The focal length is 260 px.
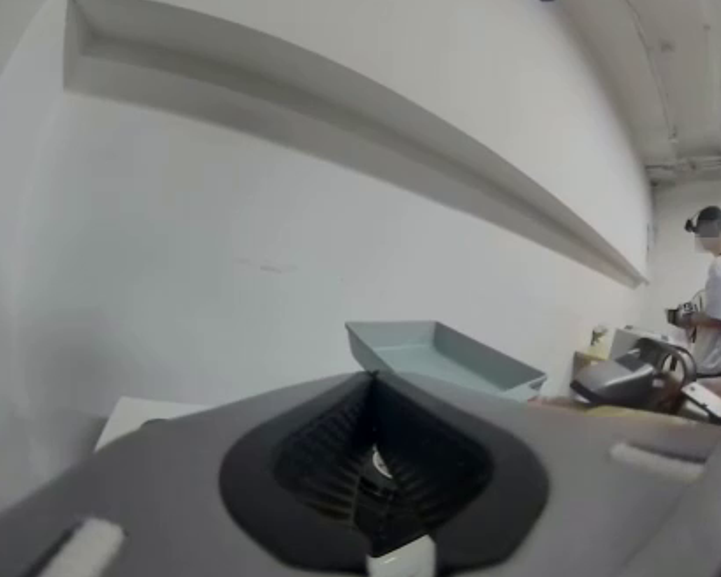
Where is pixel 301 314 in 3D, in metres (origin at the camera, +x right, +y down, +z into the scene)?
(-0.141, 0.063, 0.636)

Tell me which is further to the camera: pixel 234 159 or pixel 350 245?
pixel 350 245

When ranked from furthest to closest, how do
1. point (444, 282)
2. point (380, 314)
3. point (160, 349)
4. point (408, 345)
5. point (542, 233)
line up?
point (542, 233)
point (444, 282)
point (380, 314)
point (160, 349)
point (408, 345)

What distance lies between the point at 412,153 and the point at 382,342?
614 mm

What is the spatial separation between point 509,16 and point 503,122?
59.9 centimetres

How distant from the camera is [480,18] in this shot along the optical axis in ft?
1.860

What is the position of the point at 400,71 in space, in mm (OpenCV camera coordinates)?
(86, -487, 472)

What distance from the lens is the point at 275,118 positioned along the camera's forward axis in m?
0.526

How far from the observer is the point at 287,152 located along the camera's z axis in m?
0.556

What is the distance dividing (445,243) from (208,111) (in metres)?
0.749

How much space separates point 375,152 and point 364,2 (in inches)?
15.07

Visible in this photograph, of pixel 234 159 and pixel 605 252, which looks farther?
pixel 605 252

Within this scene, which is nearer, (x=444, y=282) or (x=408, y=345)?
(x=408, y=345)

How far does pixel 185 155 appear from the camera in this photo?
1.509ft

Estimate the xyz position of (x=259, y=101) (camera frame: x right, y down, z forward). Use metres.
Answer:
(-0.242, -0.424, 0.501)

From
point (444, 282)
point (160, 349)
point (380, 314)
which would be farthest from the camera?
point (444, 282)

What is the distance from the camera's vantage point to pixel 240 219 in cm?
53.7

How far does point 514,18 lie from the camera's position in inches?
25.78

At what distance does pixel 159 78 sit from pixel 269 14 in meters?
0.285

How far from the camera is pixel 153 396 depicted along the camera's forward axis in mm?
503

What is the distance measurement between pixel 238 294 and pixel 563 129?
1411 millimetres

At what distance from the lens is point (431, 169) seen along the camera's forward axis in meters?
0.751

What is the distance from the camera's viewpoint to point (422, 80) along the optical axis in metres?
0.502
